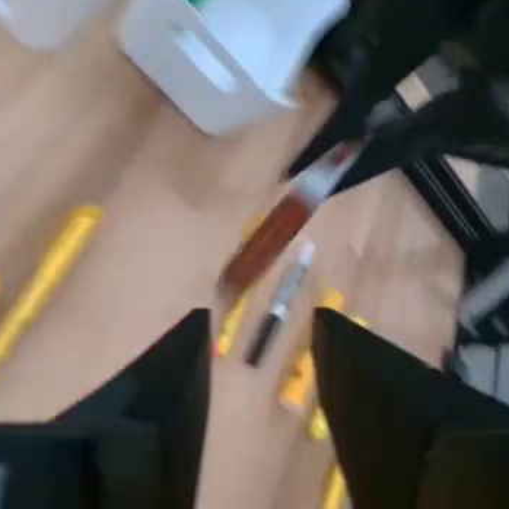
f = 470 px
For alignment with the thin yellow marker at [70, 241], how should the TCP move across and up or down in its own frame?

The in-plane displacement from the gripper axis to the thin yellow marker at [70, 241] amounts to 10.6 cm to the left and 4.0 cm down.

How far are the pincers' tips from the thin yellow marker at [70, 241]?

Around 21.4 cm to the thin yellow marker at [70, 241].

